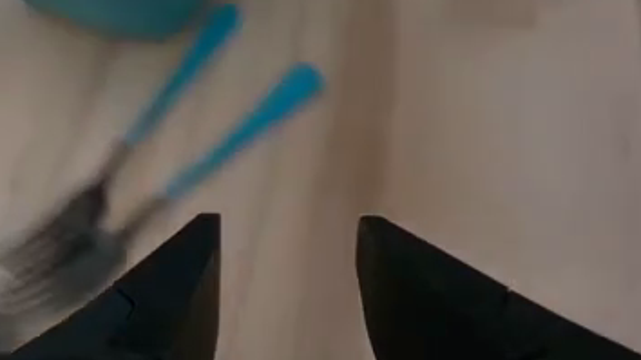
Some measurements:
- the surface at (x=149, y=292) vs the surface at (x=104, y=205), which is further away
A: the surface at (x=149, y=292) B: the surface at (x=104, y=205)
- B: the surface at (x=104, y=205)
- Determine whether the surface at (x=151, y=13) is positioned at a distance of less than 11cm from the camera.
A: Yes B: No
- B: No
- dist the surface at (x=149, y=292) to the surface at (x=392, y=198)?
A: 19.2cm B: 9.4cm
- A: 19.2cm
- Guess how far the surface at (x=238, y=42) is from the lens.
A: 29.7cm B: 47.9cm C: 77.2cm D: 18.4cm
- A: 29.7cm
